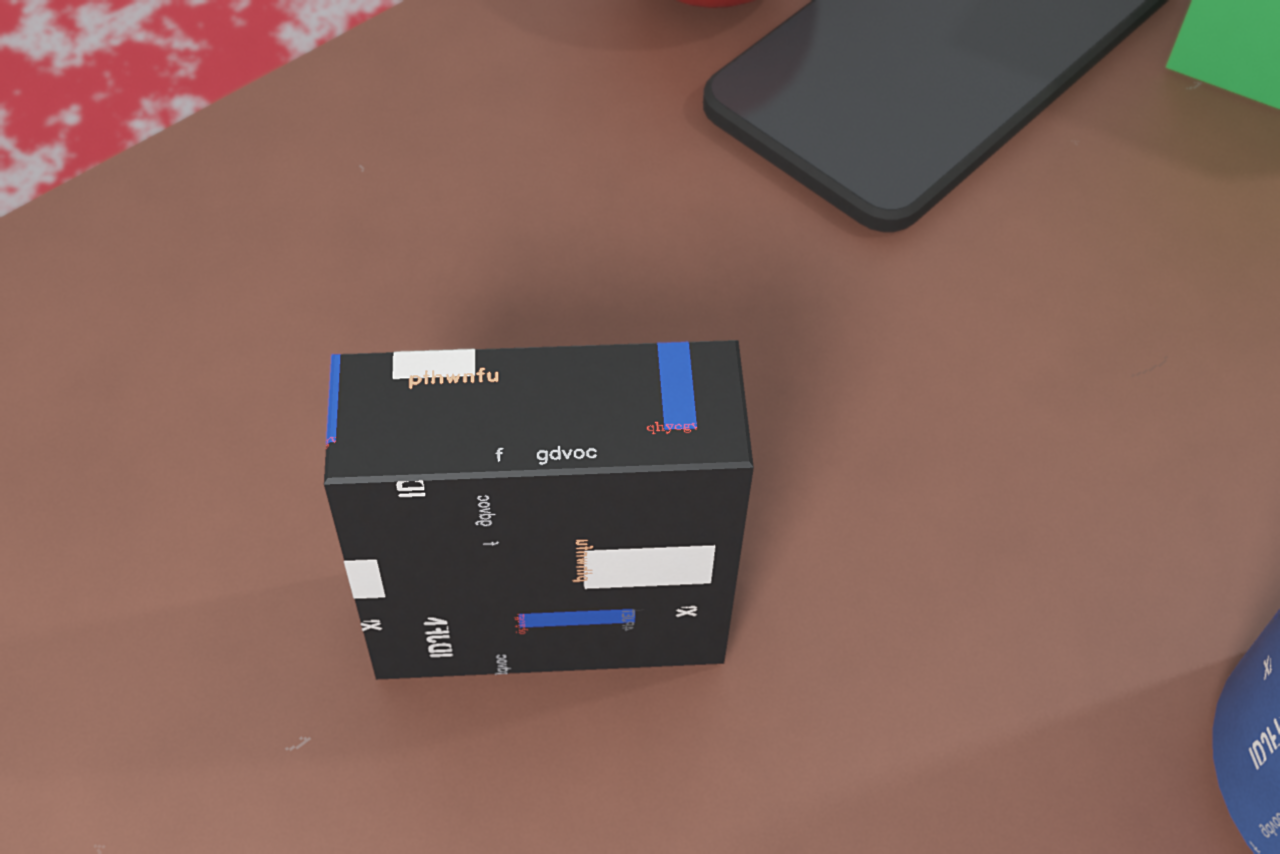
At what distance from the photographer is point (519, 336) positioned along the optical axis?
0.39m

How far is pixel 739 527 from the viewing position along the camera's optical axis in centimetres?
29.5

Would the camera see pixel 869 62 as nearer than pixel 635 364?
No

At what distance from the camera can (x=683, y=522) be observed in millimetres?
293

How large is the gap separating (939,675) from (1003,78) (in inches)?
7.00

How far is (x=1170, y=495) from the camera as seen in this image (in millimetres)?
371

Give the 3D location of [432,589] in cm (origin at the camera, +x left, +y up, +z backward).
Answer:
(4.0, -3.1, -30.8)

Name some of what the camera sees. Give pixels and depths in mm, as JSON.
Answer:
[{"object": "box", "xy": [540, 504], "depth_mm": 284}]

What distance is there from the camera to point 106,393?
38.0cm

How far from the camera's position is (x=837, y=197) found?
0.41 m

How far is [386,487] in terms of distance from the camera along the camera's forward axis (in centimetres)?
27.7

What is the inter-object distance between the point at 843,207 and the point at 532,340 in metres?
0.09

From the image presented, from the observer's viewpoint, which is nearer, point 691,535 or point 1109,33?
point 691,535

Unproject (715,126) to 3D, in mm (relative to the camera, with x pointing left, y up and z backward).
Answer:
(-21, 82, -434)

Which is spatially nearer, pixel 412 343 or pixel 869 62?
pixel 412 343

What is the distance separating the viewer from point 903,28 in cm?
44.6

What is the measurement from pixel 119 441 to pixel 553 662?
11.8 centimetres

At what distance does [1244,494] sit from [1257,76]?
0.436ft
